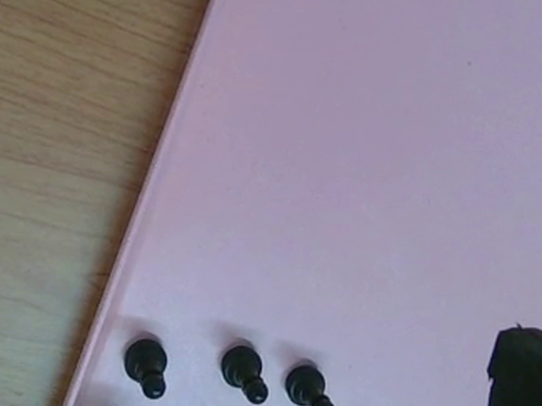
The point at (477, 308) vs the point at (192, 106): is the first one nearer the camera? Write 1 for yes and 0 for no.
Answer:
0
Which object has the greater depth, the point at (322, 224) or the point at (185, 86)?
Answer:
the point at (322, 224)
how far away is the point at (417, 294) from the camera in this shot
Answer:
0.279 metres
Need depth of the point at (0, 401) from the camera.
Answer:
0.232 metres
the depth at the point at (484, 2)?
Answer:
0.256 metres
